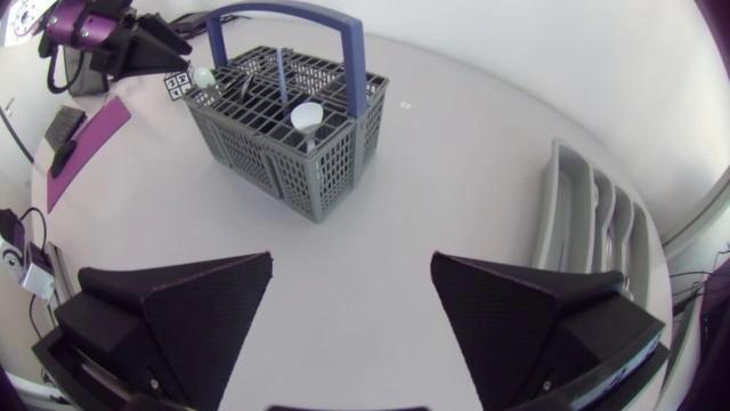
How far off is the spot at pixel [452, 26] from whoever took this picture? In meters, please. The spot at pixel [452, 26] sits about 0.503m away.
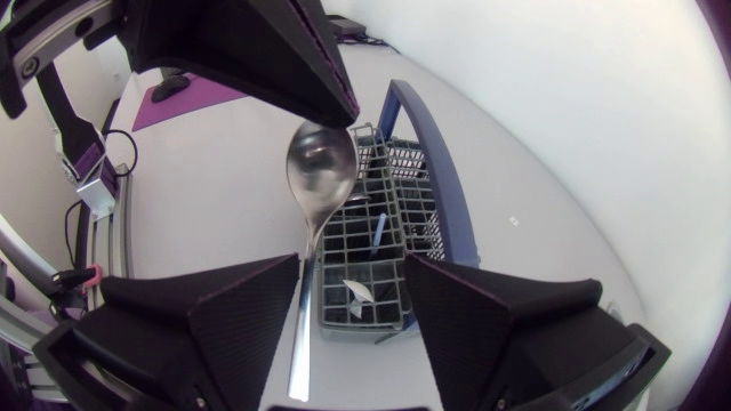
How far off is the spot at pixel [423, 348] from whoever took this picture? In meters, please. The spot at pixel [423, 348] sits about 0.270m away.
